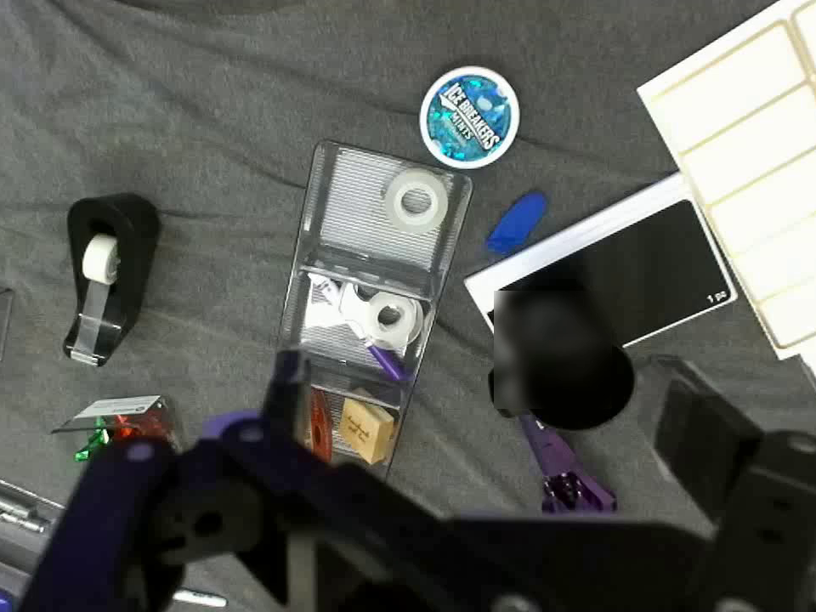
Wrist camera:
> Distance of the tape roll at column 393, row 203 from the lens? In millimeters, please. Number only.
544
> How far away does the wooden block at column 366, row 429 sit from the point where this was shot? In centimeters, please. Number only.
59.4
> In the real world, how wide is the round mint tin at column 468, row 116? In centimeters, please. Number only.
7.9
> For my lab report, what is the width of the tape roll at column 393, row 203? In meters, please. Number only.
0.055
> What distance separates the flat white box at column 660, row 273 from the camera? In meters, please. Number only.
0.546
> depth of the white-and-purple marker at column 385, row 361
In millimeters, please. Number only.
597
